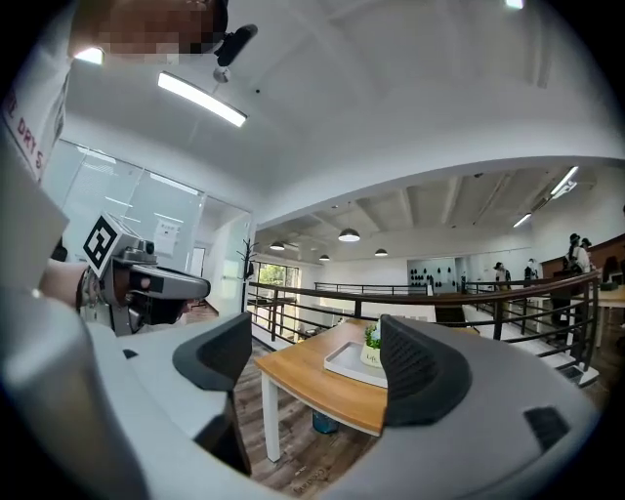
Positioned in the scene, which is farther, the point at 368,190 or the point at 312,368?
the point at 368,190

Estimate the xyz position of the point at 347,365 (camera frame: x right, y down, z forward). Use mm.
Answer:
(138, 493, 511)

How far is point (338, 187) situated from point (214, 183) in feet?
7.239

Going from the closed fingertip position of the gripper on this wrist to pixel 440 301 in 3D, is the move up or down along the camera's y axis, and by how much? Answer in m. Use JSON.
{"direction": "down", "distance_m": 0.382}

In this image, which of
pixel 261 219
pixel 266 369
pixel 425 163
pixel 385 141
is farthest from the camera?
pixel 261 219

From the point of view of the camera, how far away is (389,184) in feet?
4.711

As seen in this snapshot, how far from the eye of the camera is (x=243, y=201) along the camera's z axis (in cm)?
269.8

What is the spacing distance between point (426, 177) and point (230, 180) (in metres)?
3.109

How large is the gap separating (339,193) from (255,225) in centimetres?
183.9

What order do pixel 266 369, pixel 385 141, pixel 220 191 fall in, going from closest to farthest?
pixel 266 369 → pixel 385 141 → pixel 220 191

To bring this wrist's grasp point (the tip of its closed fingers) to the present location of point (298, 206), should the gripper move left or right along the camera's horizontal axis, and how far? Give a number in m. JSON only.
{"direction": "left", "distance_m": 0.234}

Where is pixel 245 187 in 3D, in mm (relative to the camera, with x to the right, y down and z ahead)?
(-1392, -1210, 2746)

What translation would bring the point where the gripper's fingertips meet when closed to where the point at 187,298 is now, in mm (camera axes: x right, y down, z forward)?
(-154, 12, 42)

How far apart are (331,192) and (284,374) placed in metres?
1.885

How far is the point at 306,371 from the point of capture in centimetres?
47.2

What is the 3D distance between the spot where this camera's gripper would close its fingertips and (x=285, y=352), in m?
0.688

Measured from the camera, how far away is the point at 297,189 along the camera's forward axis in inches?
93.86

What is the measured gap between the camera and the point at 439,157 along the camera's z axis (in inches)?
41.94

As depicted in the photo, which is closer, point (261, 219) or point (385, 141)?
point (385, 141)

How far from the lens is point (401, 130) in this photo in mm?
1389

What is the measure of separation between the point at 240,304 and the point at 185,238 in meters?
1.417

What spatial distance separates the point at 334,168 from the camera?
1.938 m

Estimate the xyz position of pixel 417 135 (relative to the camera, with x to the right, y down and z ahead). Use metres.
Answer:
(1.197, -1.297, 1.256)

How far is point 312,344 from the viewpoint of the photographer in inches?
28.38

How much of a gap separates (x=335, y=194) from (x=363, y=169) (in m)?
0.471

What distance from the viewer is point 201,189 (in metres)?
2.085

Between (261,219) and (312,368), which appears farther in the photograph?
(261,219)
